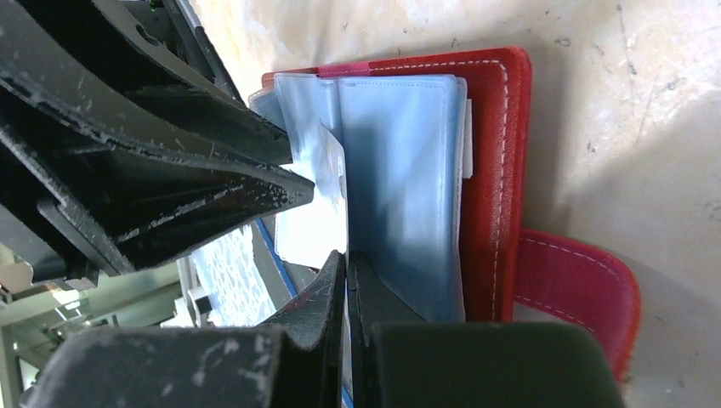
farther target (the surface at x=82, y=235, the surface at x=587, y=348) = The surface at x=82, y=235.
the surface at x=567, y=165 z-depth = 8.2 cm.
depth to the surface at x=300, y=223 = 18.9 cm.
